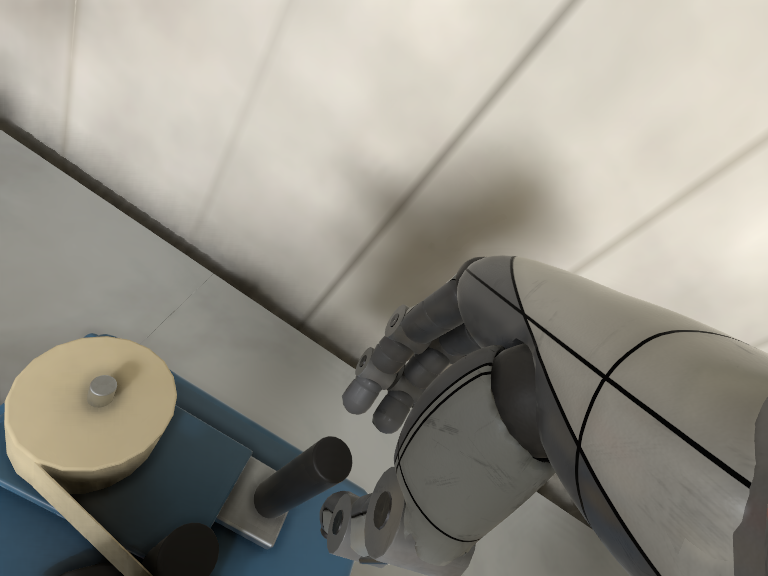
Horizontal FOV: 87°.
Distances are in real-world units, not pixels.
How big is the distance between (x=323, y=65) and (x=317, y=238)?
0.499ft

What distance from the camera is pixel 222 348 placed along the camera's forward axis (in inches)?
14.44

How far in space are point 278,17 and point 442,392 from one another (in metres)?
0.305

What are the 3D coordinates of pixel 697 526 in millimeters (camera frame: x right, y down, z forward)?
(37, 28, 48)

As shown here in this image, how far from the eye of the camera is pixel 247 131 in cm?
34.5

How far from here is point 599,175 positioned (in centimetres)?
29.3

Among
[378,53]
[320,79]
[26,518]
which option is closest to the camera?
[26,518]

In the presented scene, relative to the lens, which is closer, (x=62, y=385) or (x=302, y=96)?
(x=62, y=385)

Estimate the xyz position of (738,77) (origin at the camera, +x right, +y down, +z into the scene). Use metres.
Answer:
(0.213, -0.127, 0.241)

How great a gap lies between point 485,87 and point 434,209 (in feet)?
0.330

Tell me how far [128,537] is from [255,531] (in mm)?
64

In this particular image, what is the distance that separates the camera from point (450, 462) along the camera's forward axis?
3.34 inches

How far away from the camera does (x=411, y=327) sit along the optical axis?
16.7 centimetres

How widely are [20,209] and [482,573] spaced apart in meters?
0.526

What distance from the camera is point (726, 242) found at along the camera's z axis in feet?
0.978

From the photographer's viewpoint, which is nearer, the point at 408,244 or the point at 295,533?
the point at 295,533

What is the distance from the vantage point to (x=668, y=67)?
24.7cm

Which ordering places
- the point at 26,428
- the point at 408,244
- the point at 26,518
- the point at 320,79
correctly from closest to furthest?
1. the point at 26,428
2. the point at 26,518
3. the point at 320,79
4. the point at 408,244

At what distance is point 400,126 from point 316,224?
0.410 ft

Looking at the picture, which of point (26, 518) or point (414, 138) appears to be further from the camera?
point (414, 138)

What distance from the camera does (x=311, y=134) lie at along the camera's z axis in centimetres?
33.2

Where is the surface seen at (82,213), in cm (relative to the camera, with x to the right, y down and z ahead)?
(-27.5, -6.8, 36.6)

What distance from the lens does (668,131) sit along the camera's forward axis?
10.49 inches
